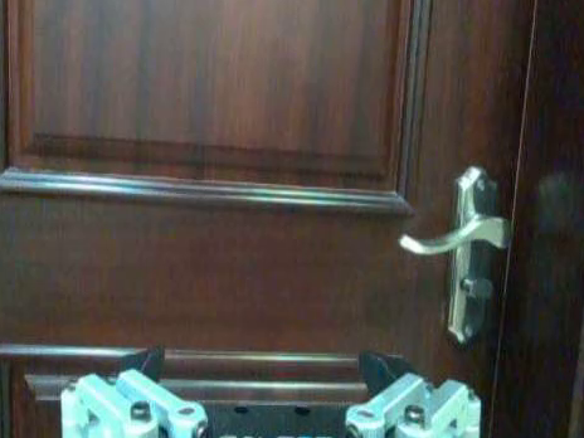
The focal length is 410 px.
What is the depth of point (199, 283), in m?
0.41
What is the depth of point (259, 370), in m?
0.43
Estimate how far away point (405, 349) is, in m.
0.44
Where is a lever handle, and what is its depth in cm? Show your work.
Location: (492, 230)
Endpoints: (399, 240), (510, 230)
Span in pixels = sqrt((510 - 399)^2 + (240 - 230)^2) = 111 px
True span: about 11.2 cm
Depth = focal length * true span / span in pixels = 410 * 11.2 / 111 = 41.4 cm
